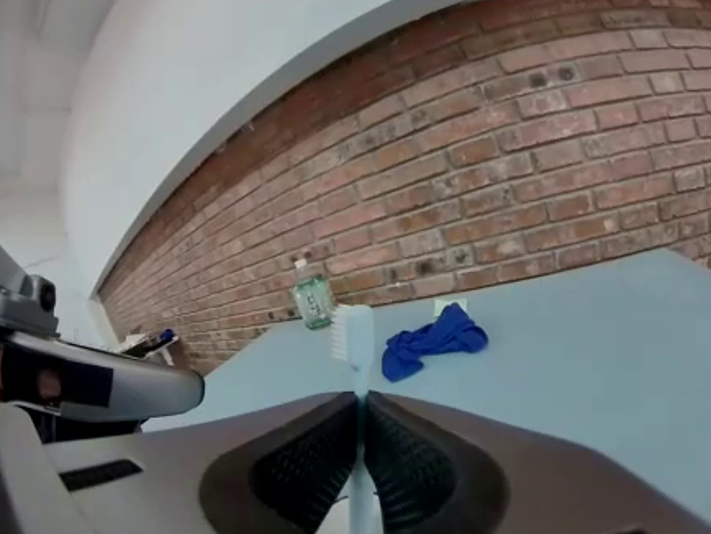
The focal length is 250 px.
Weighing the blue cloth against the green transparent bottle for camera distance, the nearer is the blue cloth.
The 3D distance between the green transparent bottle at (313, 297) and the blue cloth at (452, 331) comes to 16.1 inches.
